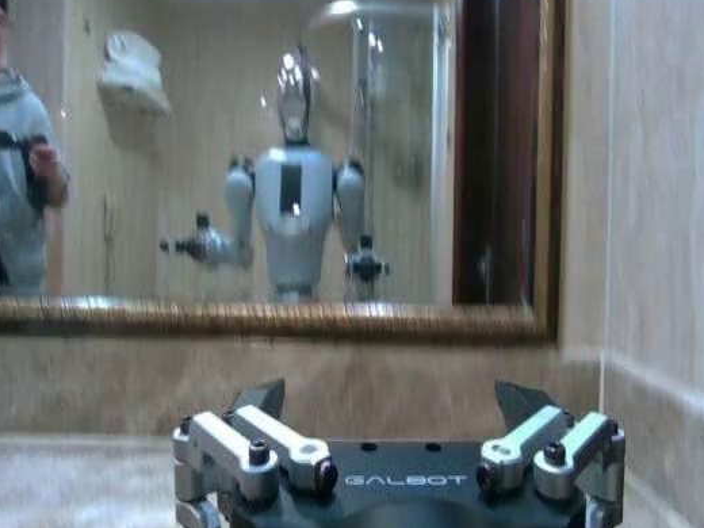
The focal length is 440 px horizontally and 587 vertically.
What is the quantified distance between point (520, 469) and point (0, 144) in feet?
3.958

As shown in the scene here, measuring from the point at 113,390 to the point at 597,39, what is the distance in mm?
751

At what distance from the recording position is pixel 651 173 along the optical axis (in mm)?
500

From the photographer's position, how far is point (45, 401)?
0.586 metres

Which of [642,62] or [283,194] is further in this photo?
[283,194]

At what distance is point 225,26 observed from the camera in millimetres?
1545

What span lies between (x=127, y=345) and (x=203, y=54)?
46.37 inches

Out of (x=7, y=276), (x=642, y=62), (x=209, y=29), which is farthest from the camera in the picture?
(x=209, y=29)

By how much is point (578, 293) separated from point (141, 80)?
131.0 cm

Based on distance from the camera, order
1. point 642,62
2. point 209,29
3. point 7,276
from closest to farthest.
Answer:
point 642,62 < point 7,276 < point 209,29

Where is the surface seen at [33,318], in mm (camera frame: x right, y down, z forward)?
(-415, 53, 585)

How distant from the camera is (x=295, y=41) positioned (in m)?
1.525

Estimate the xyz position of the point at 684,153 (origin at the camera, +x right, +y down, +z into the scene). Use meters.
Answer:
(0.350, -0.087, 0.444)

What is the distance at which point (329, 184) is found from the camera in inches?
40.16

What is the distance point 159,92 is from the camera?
142.5cm

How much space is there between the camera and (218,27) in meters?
1.547

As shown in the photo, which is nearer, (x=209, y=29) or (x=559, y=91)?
(x=559, y=91)

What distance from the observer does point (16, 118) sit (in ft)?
3.261

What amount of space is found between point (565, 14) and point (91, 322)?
73.7cm

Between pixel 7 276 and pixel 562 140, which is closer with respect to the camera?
pixel 562 140

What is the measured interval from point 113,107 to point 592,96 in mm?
1329

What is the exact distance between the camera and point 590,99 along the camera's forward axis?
24.07 inches

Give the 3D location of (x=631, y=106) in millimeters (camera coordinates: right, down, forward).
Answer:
(355, -150, 538)
